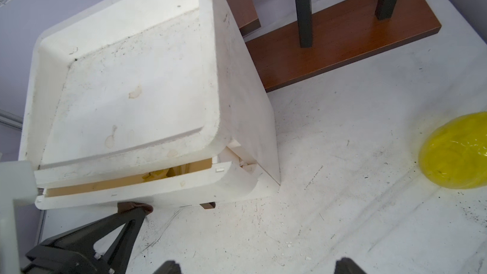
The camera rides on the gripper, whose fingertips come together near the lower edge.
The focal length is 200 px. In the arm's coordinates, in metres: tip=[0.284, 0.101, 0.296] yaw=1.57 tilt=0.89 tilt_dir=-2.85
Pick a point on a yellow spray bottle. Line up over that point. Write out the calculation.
Yellow spray bottle: at (474, 155)
Where the gripper would land: (310, 249)
Error right in the image ≈ 0.208 m
Error up in the image ≈ 0.103 m
Image right, in the arm's axes = (cos(yaw), sin(yaw)) = (cos(1.57), sin(1.57)) = (0.001, 1.000)
Image up, in the arm's axes = (-sin(yaw), cos(yaw)) = (-1.000, 0.001)
Move = error right × image right + error up × image up = 0.208 × (0.001, 1.000) + 0.103 × (-1.000, 0.001) = (-0.103, 0.208) m
Target = tip + move = (0.284, 0.101) + (-0.103, 0.208) = (0.181, 0.309) m
Distance to move = √((-0.103)² + 0.208²) = 0.232 m
Lined up to begin with (within 0.02 m)? 0.232 ≥ 0.02, so no
